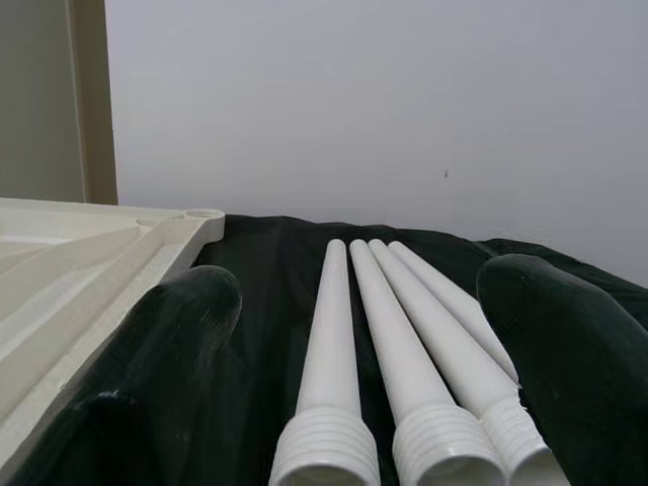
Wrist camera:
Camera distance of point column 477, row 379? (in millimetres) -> Maybe 231 mm.
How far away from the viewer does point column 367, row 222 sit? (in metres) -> Estimated at 0.67 m.
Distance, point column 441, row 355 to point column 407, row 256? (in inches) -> The distance is about 9 in.
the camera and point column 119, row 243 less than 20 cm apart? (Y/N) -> N
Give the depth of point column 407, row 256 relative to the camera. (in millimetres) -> Roughly 482 mm.
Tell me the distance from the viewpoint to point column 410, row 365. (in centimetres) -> Its depth is about 24 cm.
